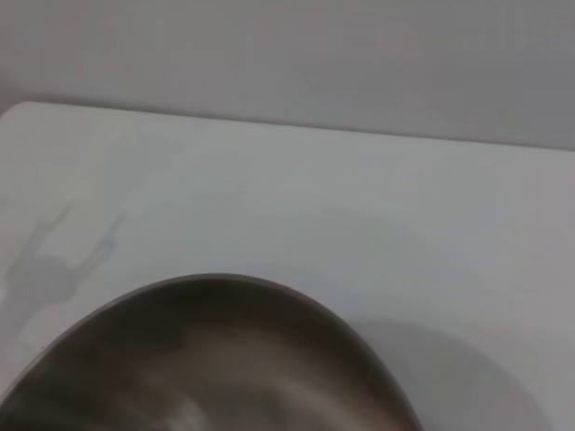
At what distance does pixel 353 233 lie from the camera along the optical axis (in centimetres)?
40.3

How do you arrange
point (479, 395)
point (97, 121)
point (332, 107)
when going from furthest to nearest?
point (97, 121)
point (332, 107)
point (479, 395)

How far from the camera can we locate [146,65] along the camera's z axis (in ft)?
1.689

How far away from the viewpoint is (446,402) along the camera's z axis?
1.022ft

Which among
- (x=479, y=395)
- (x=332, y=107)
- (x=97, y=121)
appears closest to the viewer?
(x=479, y=395)

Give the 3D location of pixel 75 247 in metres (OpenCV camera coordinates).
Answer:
(-0.186, 0.028, 0.502)

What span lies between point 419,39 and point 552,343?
19.5 centimetres

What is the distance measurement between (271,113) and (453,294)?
0.749 ft

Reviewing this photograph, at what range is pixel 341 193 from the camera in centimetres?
43.1

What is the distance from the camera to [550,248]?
1.135 feet

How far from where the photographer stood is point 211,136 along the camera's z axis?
20.76 inches

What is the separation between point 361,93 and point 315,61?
0.041 m

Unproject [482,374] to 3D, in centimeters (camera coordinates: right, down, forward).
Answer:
(10.8, 8.8, 31.4)

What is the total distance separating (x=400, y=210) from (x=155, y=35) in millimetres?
247

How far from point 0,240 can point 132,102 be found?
18.4 centimetres

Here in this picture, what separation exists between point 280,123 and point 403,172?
0.129 m

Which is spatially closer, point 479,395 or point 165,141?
point 479,395

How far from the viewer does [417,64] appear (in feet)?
1.219

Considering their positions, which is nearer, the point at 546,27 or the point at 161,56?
the point at 546,27

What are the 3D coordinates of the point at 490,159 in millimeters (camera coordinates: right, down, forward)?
(143, -39, 400)

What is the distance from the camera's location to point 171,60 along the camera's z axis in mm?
488

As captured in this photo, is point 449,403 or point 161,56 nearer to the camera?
point 449,403

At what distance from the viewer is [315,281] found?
1.273ft
